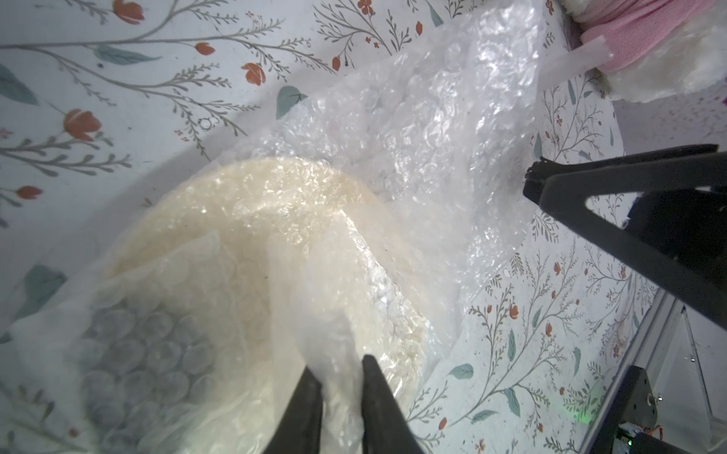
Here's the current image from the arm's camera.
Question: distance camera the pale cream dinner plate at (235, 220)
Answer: ~11.9 centimeters

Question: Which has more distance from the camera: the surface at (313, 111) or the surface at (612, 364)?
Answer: the surface at (612, 364)

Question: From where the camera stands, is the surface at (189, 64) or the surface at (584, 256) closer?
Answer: the surface at (189, 64)

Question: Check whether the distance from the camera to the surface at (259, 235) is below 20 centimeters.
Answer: yep

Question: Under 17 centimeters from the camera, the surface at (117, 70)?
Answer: yep

